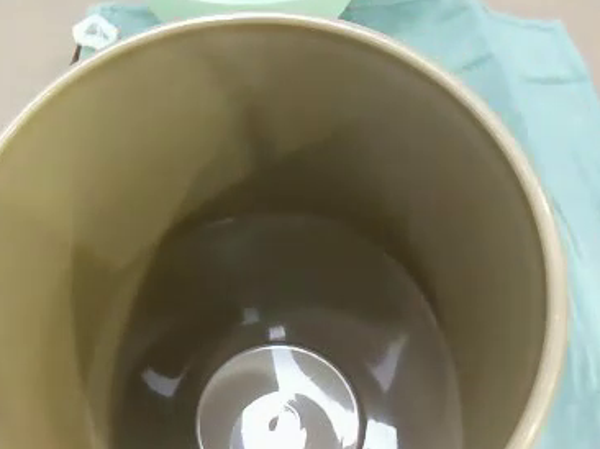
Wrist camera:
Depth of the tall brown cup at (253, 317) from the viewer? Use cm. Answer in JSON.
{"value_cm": 17.1}
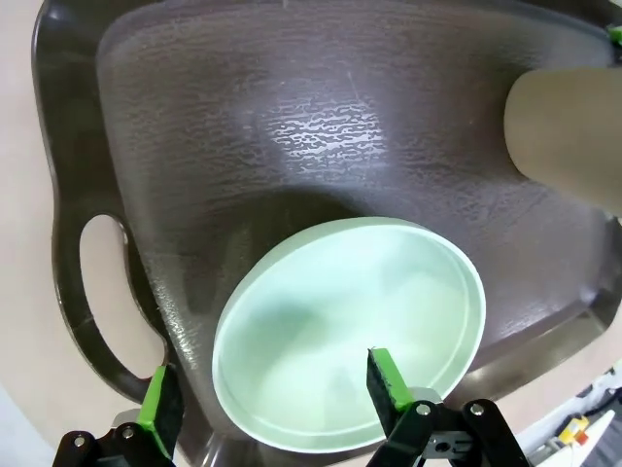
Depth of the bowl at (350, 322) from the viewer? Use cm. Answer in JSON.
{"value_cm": 17.3}
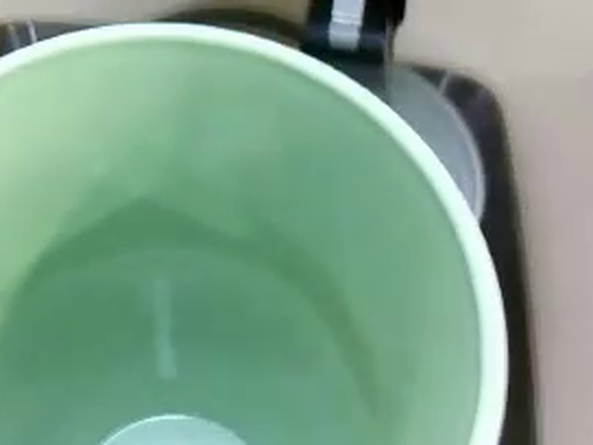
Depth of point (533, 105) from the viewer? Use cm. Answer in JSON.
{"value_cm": 46.7}
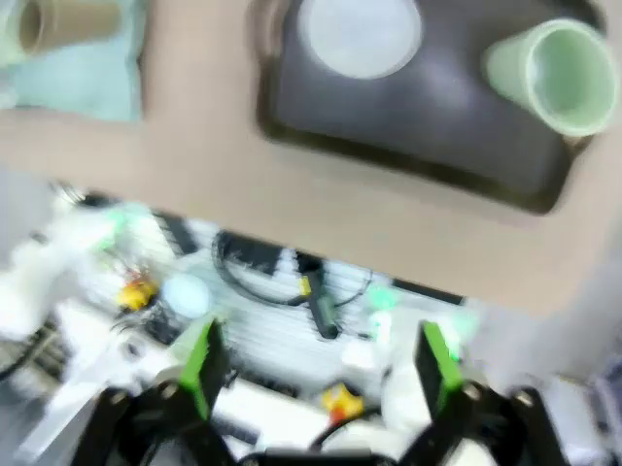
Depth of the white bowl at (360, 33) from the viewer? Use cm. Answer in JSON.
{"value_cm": 33.5}
